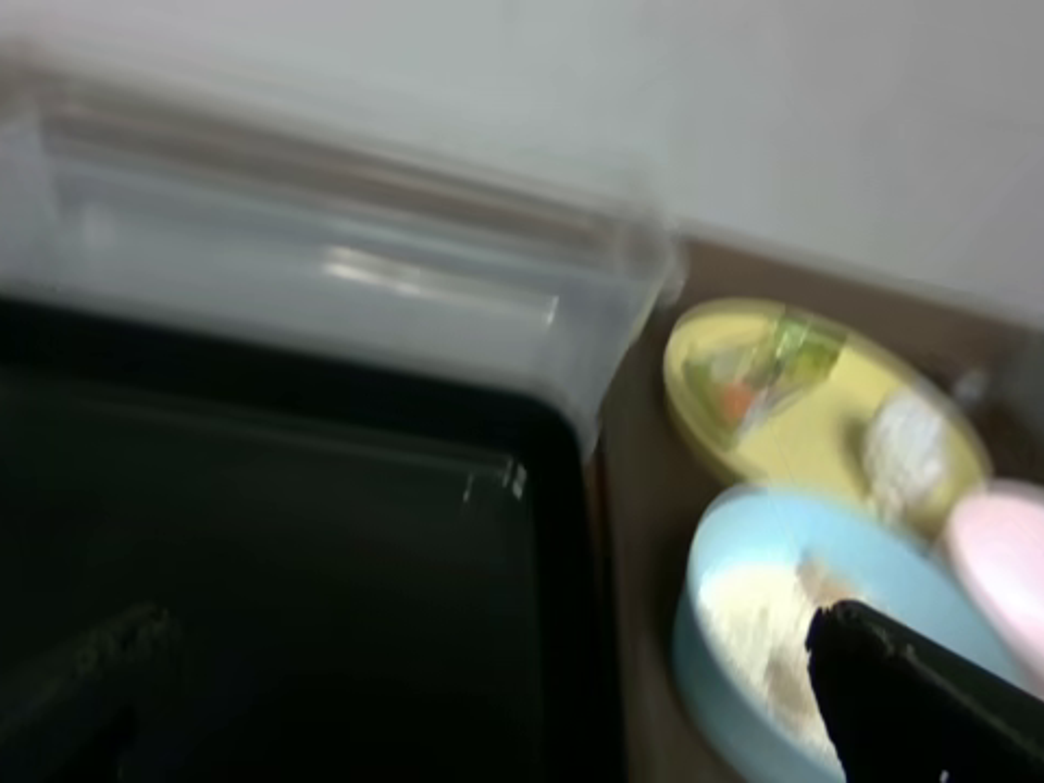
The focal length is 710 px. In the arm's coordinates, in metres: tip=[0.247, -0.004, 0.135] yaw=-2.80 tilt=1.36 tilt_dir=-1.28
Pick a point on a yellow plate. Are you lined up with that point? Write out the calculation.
Yellow plate: pixel (801, 449)
Where the gripper would land if it went straight down: below the image
Offset right in the image ≈ 0.209 m
Offset up in the image ≈ 0.233 m
Image right, in the arm's axes = (cos(yaw), sin(yaw)) = (cos(-2.80), sin(-2.80)) = (-0.942, -0.335)
Image up, in the arm's axes = (-sin(yaw), cos(yaw)) = (0.335, -0.942)
Move = offset right × image right + offset up × image up = 0.209 × (-0.942, -0.335) + 0.233 × (0.335, -0.942) = (-0.119, -0.290) m
Target = tip + move = (0.247, -0.004) + (-0.119, -0.290) = (0.128, -0.294) m
Length of the move = √((-0.119)² + (-0.290)²) = 0.313 m
Lined up (within 0.02 m)? 0.313 ≥ 0.02, so no
